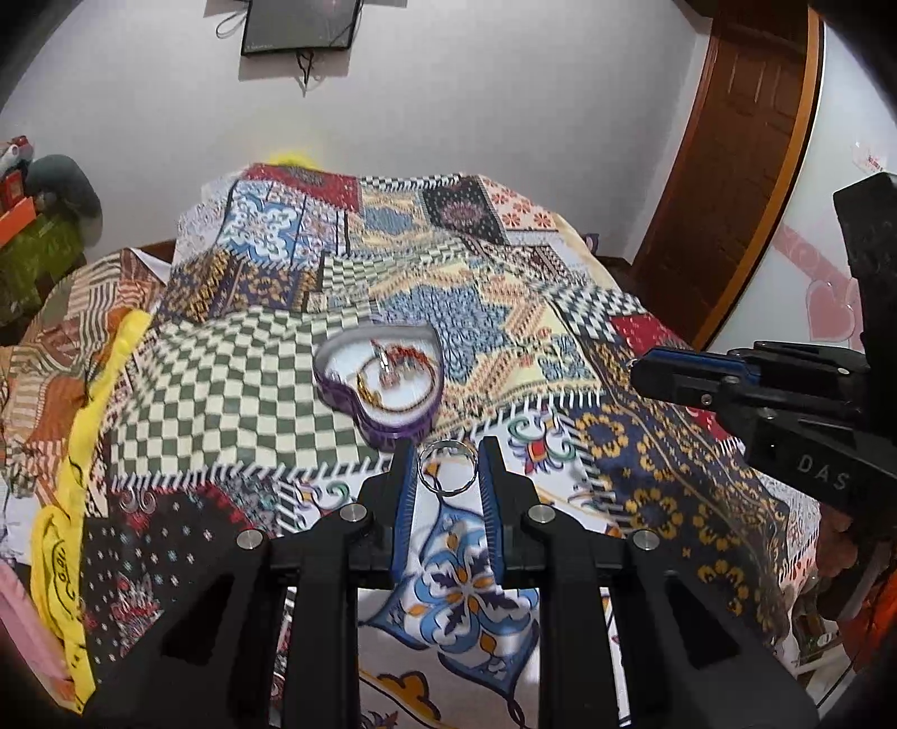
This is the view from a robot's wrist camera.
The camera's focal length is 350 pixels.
Please determine how far apart the patchwork bedspread at (x=219, y=436) and the shallow heart-shaped tray at (x=337, y=360) are.
Answer: 11.0 cm.
How broad is the shallow heart-shaped tray?
Answer: 9.2 cm.
Now determine: the patchwork bedspread at (x=219, y=436) or the shallow heart-shaped tray, which is farther from the camera?
Answer: The shallow heart-shaped tray.
